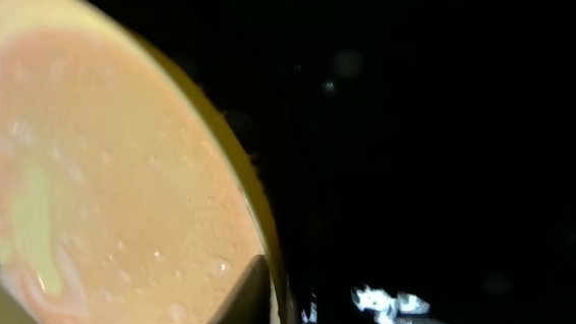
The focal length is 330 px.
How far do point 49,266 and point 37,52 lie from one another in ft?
0.31

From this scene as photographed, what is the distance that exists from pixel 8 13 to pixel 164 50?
2.76 inches

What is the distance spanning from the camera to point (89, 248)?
0.450 feet

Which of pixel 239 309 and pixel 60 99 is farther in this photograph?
pixel 60 99

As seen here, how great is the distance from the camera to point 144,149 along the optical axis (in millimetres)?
114

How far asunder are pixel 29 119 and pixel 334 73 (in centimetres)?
12.7

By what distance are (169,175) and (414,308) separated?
8.7cm

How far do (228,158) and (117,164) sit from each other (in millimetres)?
48

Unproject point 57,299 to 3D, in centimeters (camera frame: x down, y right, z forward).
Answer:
(6.4, -10.7, 15.0)

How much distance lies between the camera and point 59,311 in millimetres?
151

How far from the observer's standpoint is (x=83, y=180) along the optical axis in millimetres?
129

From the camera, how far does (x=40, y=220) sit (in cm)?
14.4

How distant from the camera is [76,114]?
122 millimetres

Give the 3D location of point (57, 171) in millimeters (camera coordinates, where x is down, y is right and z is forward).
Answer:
(4, -95, 133)

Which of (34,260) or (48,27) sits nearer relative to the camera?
(48,27)

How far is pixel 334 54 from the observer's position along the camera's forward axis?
0.08m

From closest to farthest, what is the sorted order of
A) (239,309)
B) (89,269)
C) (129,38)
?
1. (239,309)
2. (129,38)
3. (89,269)

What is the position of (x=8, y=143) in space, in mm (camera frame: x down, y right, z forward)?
(-8, -122, 140)

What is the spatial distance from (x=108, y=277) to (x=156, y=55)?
0.10 metres

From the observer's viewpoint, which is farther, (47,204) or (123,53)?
(47,204)

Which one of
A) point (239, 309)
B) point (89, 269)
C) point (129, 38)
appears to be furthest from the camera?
point (89, 269)

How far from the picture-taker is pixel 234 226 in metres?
0.11

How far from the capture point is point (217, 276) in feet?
0.38
